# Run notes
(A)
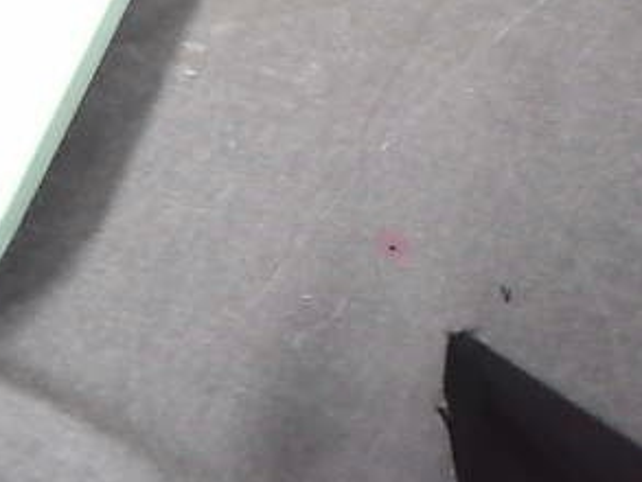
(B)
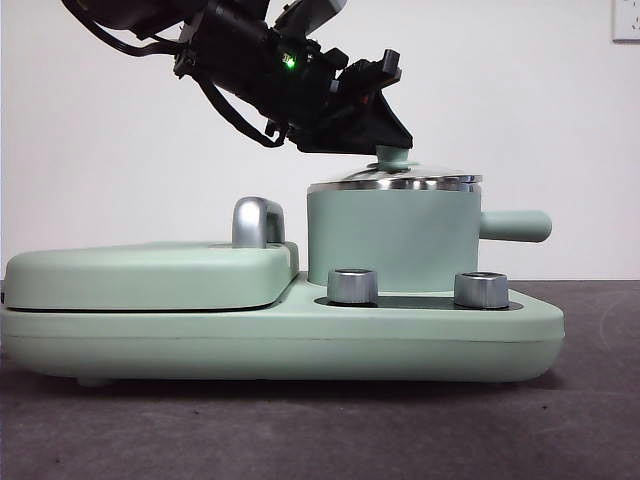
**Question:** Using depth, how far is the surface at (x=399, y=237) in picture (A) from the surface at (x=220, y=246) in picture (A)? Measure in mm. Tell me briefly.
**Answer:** About 58 millimeters apart.

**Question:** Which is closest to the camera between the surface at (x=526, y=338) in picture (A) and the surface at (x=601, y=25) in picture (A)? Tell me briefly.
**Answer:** Looks like the surface at (x=526, y=338) in picture (A).

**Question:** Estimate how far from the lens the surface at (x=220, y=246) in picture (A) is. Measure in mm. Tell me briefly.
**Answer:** Looks like 313 millimeters.

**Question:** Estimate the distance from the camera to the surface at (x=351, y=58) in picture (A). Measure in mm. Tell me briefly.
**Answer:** 351 millimeters from the camera.

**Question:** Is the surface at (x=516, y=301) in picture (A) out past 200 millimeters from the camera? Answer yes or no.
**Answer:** yes

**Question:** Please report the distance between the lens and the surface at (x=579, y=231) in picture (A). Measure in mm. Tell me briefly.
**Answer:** Roughly 339 millimeters from the viewpoint.

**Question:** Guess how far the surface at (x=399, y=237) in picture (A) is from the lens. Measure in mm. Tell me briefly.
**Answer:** Maybe 326 millimeters.

